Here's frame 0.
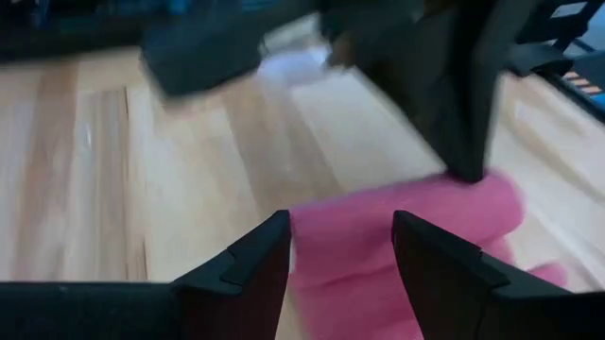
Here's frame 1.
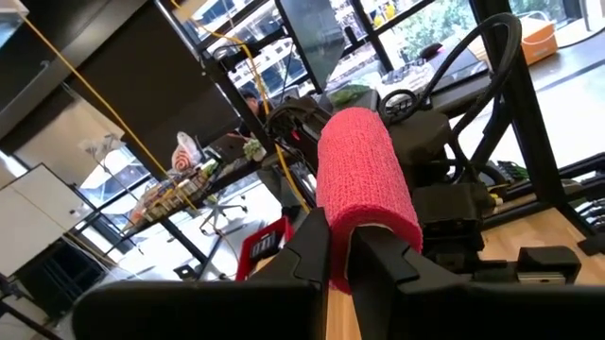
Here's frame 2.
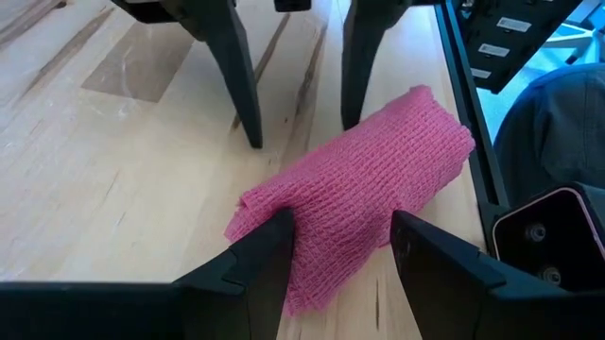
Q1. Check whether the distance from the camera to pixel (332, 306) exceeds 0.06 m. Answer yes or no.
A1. Yes

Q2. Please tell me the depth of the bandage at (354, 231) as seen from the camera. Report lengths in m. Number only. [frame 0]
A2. 0.126

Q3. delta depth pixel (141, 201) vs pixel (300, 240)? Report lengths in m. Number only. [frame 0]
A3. 0.037

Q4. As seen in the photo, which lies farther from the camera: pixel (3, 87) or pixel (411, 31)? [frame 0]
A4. pixel (3, 87)

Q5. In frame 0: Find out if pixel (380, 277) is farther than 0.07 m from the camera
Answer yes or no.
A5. Yes

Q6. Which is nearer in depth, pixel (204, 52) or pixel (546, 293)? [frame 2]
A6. pixel (546, 293)

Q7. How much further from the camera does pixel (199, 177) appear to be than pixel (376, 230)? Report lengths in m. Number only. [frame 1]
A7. 2.337

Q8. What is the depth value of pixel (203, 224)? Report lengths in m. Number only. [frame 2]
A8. 0.140

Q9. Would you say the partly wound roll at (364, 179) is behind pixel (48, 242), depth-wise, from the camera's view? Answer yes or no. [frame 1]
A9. No

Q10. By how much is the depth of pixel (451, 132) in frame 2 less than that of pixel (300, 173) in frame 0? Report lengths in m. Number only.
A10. 0.044

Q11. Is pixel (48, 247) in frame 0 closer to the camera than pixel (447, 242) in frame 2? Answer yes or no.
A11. No

